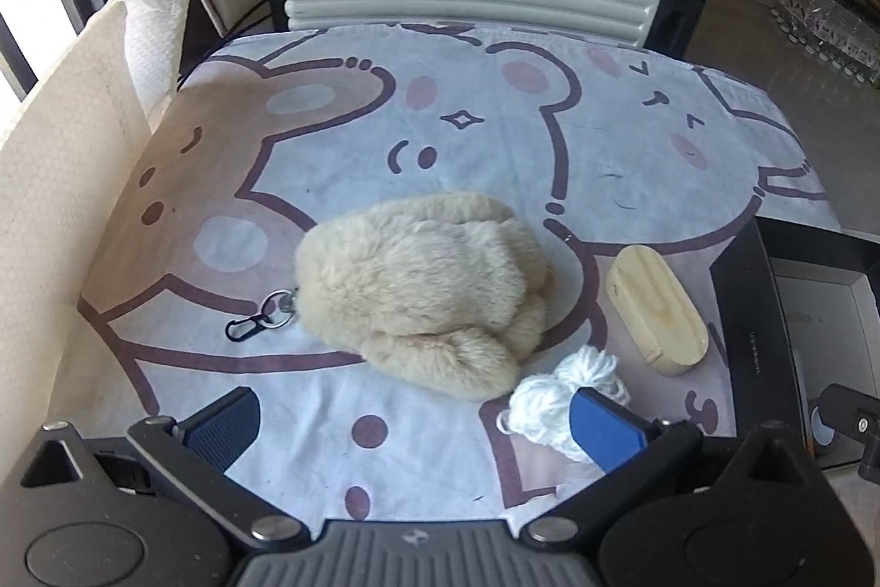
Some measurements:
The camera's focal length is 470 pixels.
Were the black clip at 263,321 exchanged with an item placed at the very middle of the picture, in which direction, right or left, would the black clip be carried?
Right.
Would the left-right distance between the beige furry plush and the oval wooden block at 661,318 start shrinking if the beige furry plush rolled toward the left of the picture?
No.
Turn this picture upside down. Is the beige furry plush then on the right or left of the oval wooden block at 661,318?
Right.
